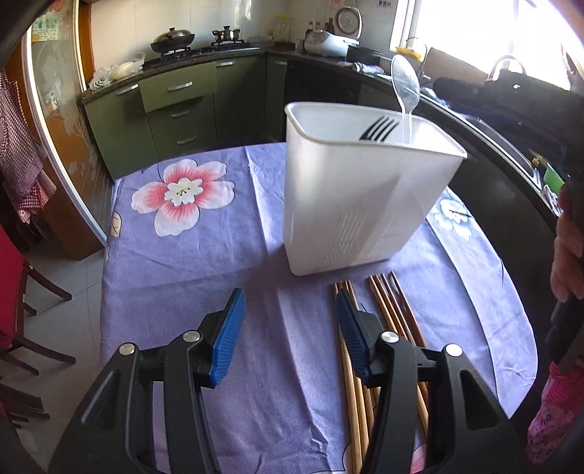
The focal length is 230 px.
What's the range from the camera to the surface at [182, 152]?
The surface at [182, 152] sits about 145.1 centimeters away.
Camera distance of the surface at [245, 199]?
About 29.9 centimeters from the camera.
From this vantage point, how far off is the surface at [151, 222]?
26.5 centimeters.
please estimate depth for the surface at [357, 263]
It's about 24.1 centimeters away.
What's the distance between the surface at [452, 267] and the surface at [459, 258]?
They're about 3.0 centimeters apart.
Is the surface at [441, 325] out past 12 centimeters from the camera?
Yes
